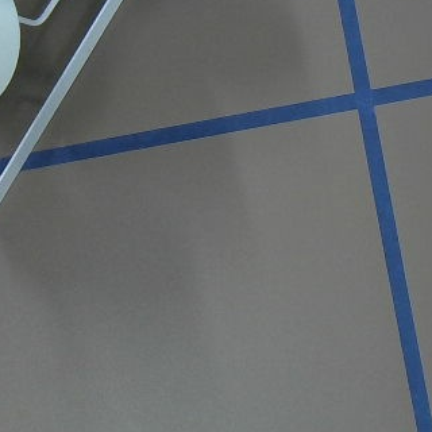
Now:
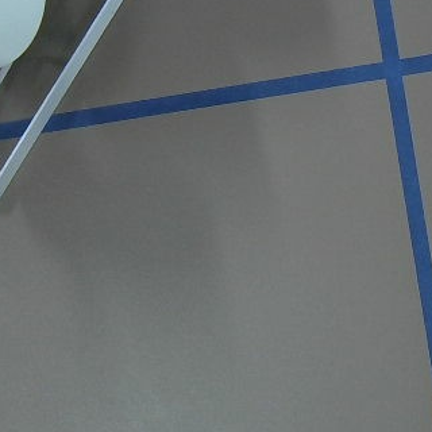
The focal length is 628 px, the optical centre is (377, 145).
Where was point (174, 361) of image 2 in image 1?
[156, 392]
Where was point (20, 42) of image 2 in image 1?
out of view
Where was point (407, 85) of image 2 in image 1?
[378, 115]
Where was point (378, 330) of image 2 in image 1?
[357, 355]
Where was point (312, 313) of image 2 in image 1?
[291, 341]
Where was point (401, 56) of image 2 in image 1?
[372, 86]
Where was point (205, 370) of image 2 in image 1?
[187, 401]
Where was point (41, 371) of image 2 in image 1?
[23, 407]
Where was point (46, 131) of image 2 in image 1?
[25, 169]
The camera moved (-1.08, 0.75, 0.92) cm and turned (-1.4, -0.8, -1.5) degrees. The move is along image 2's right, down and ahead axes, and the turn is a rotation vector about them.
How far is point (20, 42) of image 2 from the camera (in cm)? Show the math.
Match in image 1: out of view, so can't triangulate
Depth by eye ≈ 28.0 cm
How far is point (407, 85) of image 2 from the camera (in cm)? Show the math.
Match in image 1: (378, 115)
Lens distortion: small
Without the rotation = (378, 115) rotated by (1.4, 0.8, 1.5) degrees = (388, 100)
Disparity in x = 388 - 407 = -19 px
Pixels from centre = 388 - 377 = 11 px
Depth = (focal length · move right - pixels from centre · move ahead) / disparity = (628 · (-1.08) - 11 · 0.92) / (-19) = (-678.24 - 10.12) / (-19) = -688.36 / (-19) = 36.2 cm
